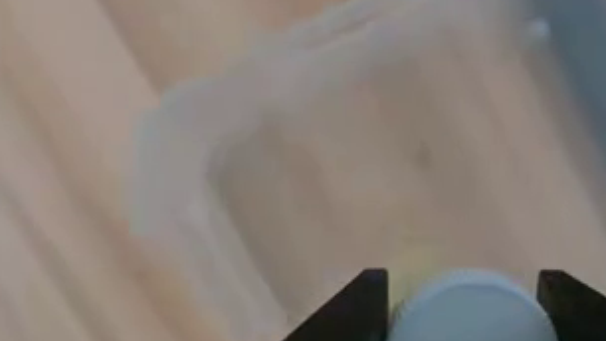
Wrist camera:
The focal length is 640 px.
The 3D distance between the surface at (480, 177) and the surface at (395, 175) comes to 3.2 cm.
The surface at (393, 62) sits 22.6 cm from the camera.
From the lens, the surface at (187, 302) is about 22.0 cm away.
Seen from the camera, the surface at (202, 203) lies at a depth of 22.1 cm.
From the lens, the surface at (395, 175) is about 22.5 cm away.
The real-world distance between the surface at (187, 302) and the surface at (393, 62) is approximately 10.7 cm.
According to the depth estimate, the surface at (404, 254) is 22.5 cm from the camera.
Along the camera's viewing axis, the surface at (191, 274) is 22.0 cm out.
